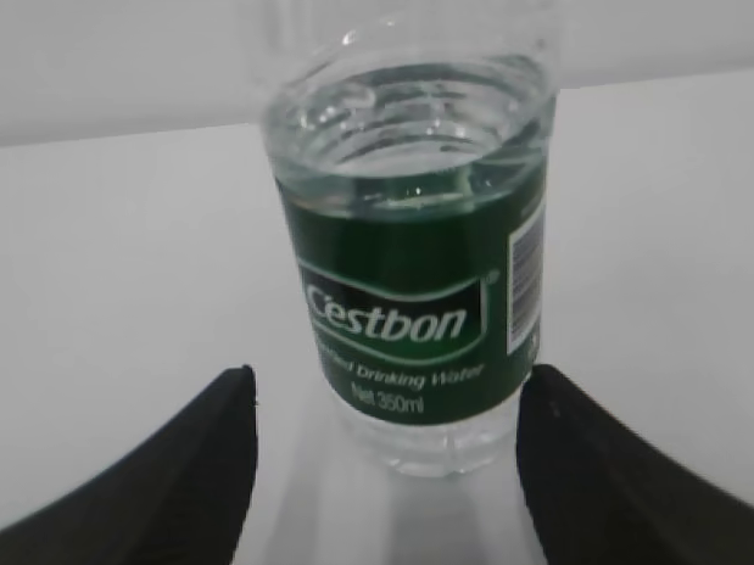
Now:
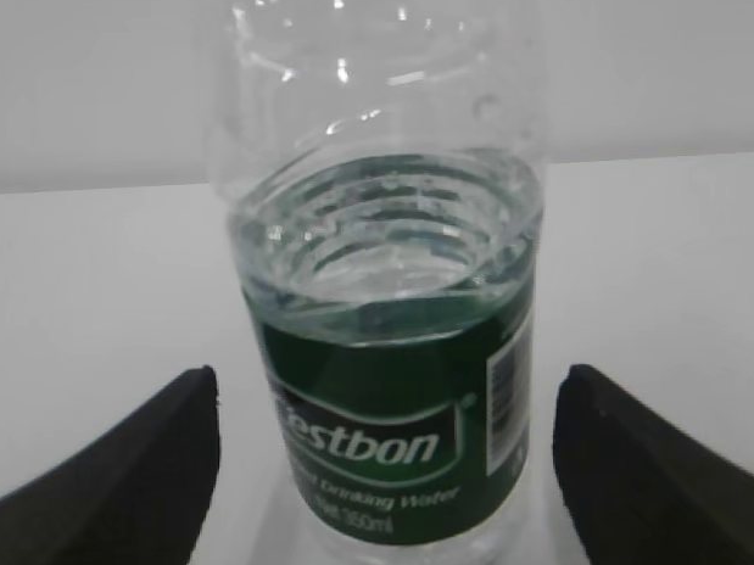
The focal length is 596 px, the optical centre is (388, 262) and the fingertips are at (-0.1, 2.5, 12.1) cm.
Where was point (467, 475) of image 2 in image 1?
[490, 352]
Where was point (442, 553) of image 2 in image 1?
[468, 432]
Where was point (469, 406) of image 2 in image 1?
[493, 282]
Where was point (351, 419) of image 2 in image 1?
[386, 298]
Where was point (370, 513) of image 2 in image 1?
[404, 394]
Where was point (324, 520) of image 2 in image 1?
[359, 409]
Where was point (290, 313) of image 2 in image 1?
[322, 193]
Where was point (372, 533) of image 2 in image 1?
[404, 415]
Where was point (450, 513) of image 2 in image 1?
[475, 390]
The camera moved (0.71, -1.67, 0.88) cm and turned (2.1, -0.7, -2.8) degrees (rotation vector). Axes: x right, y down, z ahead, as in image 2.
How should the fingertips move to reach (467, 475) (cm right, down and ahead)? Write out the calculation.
In image 1: (490, 352)
Lens distortion: small
With the camera's turn undone = (490, 352) rotated by (-2.1, 0.7, 2.8) degrees = (493, 380)
Disparity in y = 380 − 475 = -95 px
Pixels from centre = 380 − 262 = 118 px
Depth = (focal length × move down − pixels from centre × move ahead) ÷ disparity = (596 × (-1.67) − 118 × 0.88) ÷ (-95) = (-995.32 − 103.84) ÷ (-95) = -1099.16 ÷ (-95) = 11.6 cm
Right of the camera = (x − centre x) × depth ÷ focal length = (467 − 388) × 11.6 ÷ 596 = 1.5 cm
Down from the camera = (y − centre y) × depth ÷ focal length = (475 − 262) × 11.6 ÷ 596 = 4.1 cm
From the fingertips = (right, down, depth) − fingertips = (1.5, 4.1, 11.6) − (-0.1, 2.5, 12.1) = (1.6, 1.6, -0.5) cm
Between the fingers? maybe
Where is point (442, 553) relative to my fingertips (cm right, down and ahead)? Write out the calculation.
In image 1: (468, 432)
Lens distortion: small
With the camera's turn undone = (468, 432) rotated by (-2.1, 0.7, 2.8) degrees = (467, 460)
Disparity in y = 460 − 553 = -93 px
Pixels from centre = 460 − 262 = 198 px
Depth = (focal length × move down − pixels from centre × move ahead) ÷ disparity = (596 × (-1.67) − 198 × 0.88) ÷ (-93) = (-995.32 − 174.24) ÷ (-93) = -1169.56 ÷ (-93) = 12.6 cm
Right of the camera = (x − centre x) × depth ÷ focal length = (442 − 388) × 12.6 ÷ 596 = 1.1 cm
Down from the camera = (y − centre y) × depth ÷ focal length = (553 − 262) × 12.6 ÷ 596 = 6.2 cm
From the fingertips = (right, down, depth) − fingertips = (1.1, 6.2, 12.6) − (-0.1, 2.5, 12.1) = (1.2, 3.7, 0.5) cm
Between the fingers? no
